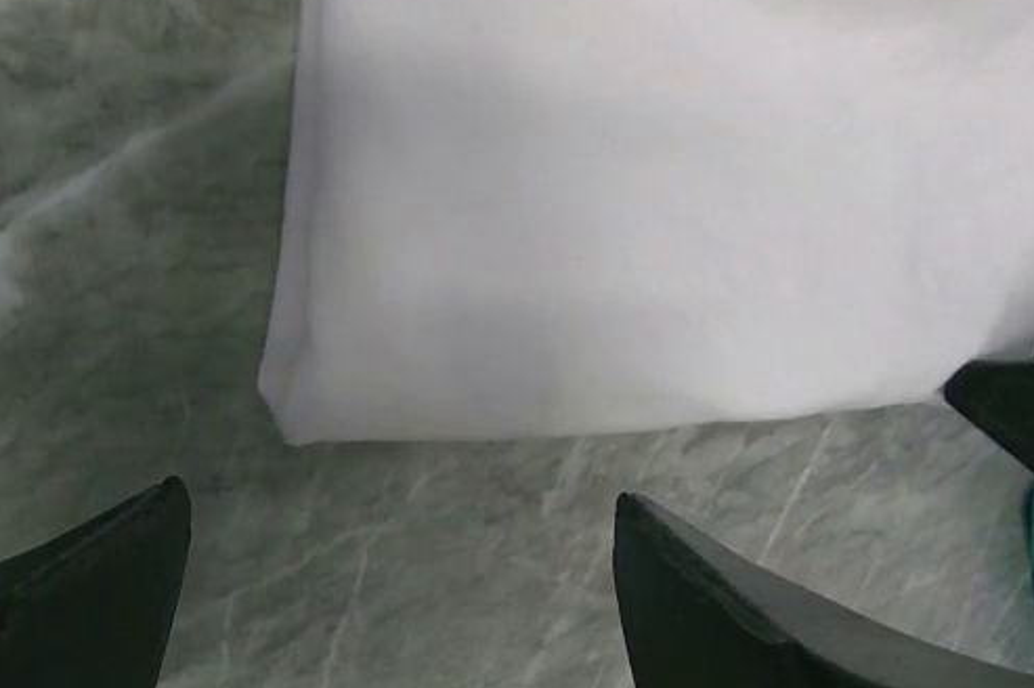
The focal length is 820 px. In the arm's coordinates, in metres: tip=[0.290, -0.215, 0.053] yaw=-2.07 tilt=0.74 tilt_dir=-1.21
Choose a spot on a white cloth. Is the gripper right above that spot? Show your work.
White cloth: pixel (647, 164)
Where the gripper would land: (315, 438)
Offset right in the image ≈ 0.075 m
Offset up in the image ≈ 0.057 m
Image right, in the arm's axes = (cos(yaw), sin(yaw)) = (cos(-2.07), sin(-2.07)) = (-0.479, -0.878)
Image up, in the arm's axes = (-sin(yaw), cos(yaw)) = (0.878, -0.479)
Move = offset right × image right + offset up × image up = 0.075 × (-0.479, -0.878) + 0.057 × (0.878, -0.479) = (0.014, -0.093) m
New position = tip + move = (0.290, -0.215) + (0.014, -0.093) = (0.304, -0.308) m
Length of the move = √(0.014² + (-0.093)²) = 0.094 m
Lined up (within 0.02 m)? 0.094 ≥ 0.02, so no
